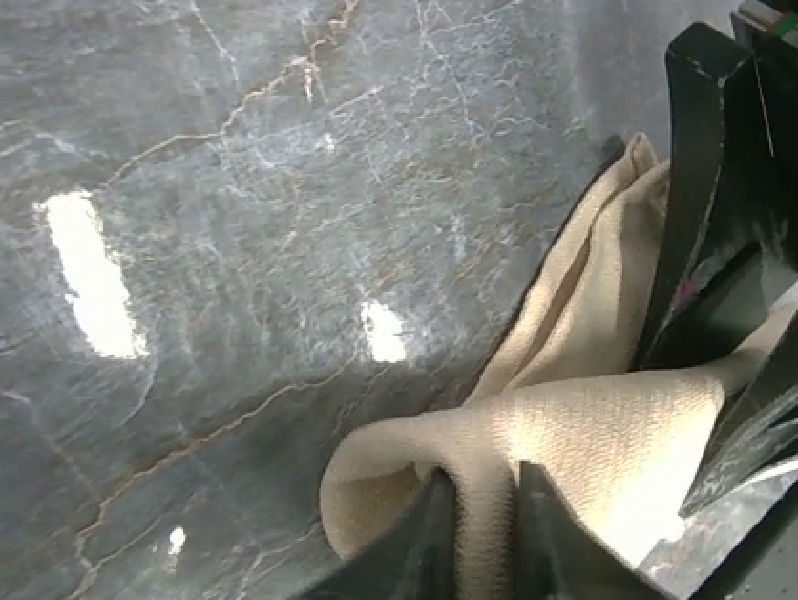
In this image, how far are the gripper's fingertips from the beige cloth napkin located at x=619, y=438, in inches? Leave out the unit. 1.6
